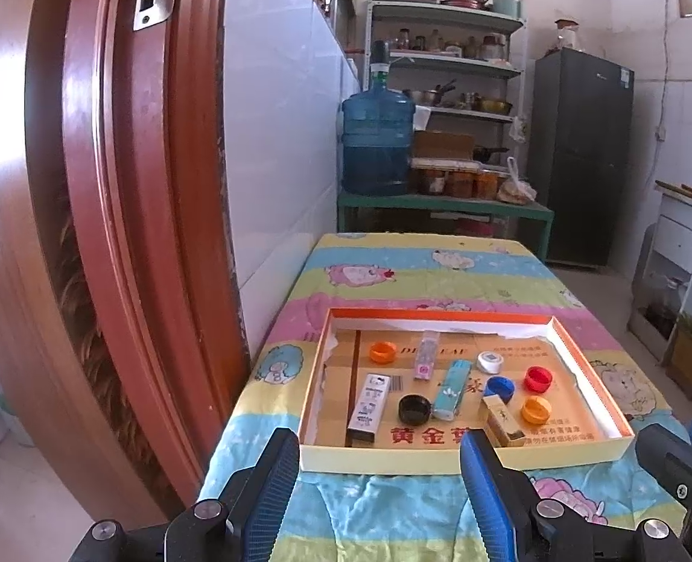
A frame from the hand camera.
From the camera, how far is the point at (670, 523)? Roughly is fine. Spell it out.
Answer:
seventeen centimetres
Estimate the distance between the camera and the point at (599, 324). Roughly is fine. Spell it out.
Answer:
forty-nine centimetres
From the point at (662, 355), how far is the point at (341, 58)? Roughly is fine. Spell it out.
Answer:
one hundred seventy-seven centimetres
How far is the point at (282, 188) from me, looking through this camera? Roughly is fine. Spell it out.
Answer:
sixty centimetres
